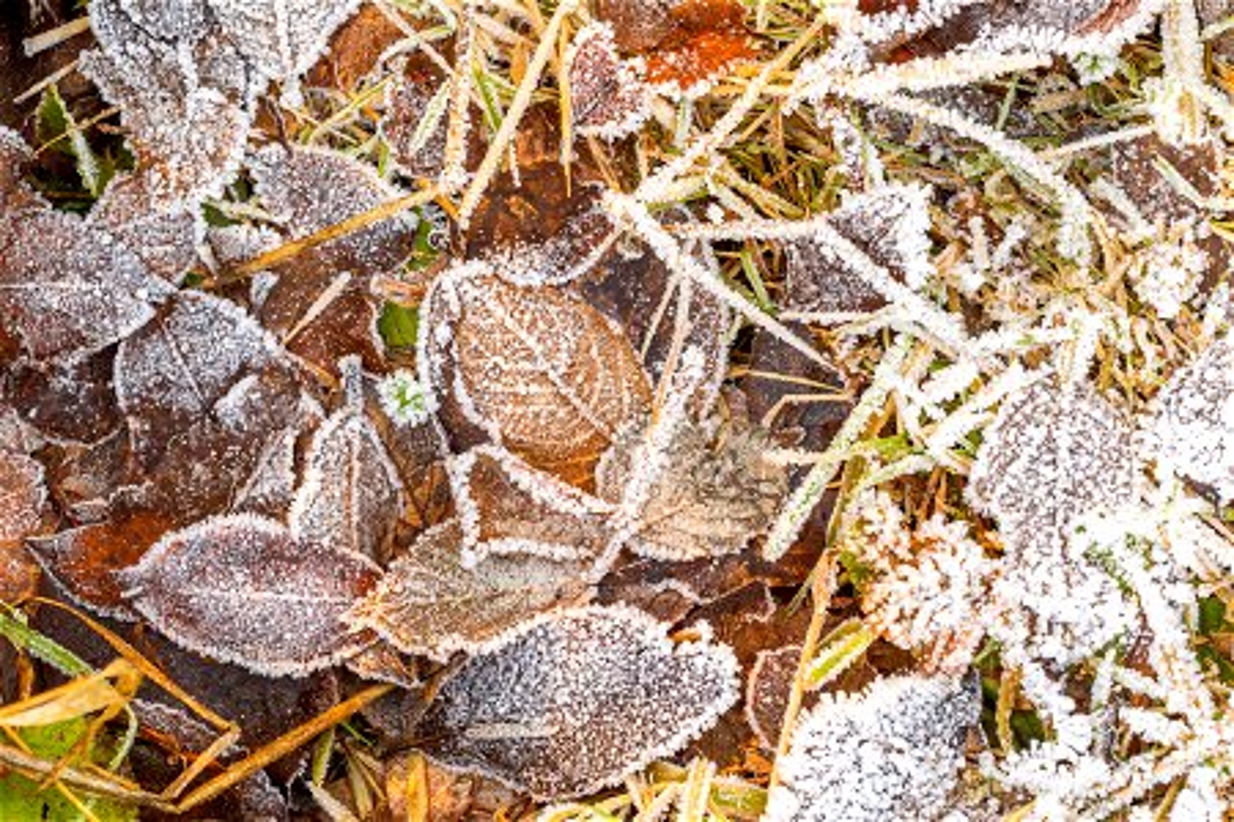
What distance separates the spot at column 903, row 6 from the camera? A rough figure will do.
About 44 cm.
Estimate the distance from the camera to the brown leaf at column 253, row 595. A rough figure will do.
About 43 cm.
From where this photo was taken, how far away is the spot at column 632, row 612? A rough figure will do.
About 44 cm.
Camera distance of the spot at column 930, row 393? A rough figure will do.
About 44 cm.
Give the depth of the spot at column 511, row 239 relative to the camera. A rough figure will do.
About 45 cm.
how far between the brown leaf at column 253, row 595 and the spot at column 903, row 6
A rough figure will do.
About 17 cm.
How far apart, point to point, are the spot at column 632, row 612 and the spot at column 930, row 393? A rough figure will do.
About 7 cm.
